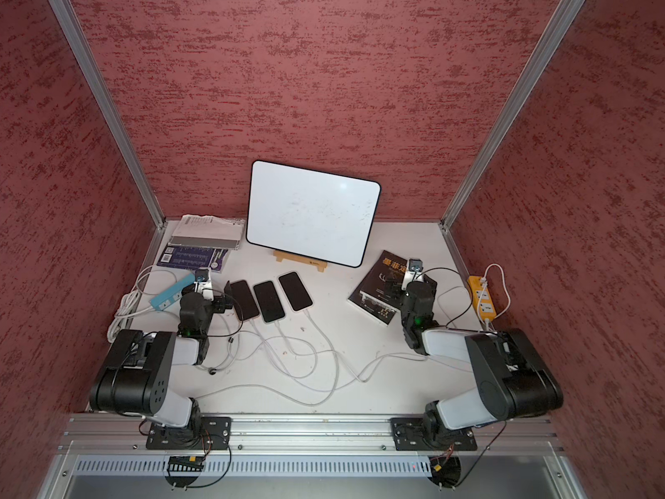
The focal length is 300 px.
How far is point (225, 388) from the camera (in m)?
0.827
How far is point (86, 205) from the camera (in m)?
0.828
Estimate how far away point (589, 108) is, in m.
0.682
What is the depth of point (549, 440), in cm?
74.6
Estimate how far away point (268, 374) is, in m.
0.853
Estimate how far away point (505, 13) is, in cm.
73.8
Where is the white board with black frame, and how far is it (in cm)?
(324, 217), 98.3 cm
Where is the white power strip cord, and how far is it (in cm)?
(483, 280), 101.6 cm
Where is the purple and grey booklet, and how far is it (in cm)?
(199, 242), 111.3 cm
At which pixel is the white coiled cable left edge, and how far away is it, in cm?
(124, 311), 98.0 cm
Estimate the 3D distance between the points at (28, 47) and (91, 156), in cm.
26.3
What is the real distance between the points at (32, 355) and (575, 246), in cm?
126.5
